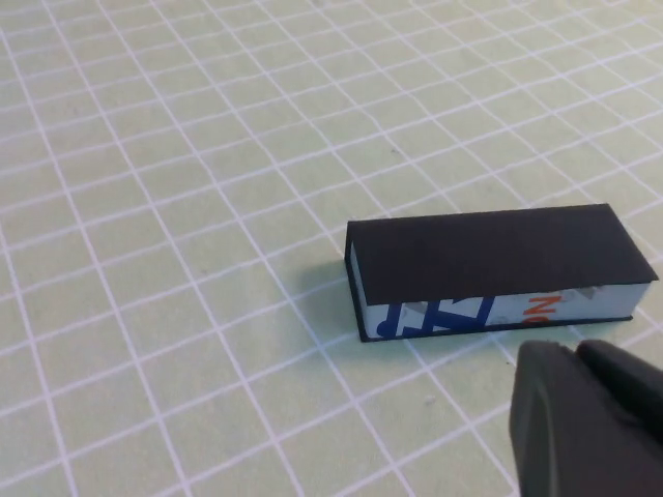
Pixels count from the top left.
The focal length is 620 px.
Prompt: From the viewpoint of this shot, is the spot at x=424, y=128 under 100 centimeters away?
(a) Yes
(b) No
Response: a

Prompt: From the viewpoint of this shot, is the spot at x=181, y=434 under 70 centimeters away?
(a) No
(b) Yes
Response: b

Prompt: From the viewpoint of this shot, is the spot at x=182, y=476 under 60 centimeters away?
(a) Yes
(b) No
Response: a

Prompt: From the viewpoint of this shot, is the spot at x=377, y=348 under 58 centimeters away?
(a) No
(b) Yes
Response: b

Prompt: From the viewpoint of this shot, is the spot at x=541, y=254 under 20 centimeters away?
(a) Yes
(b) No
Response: b

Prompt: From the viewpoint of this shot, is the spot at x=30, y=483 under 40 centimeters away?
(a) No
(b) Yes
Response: b

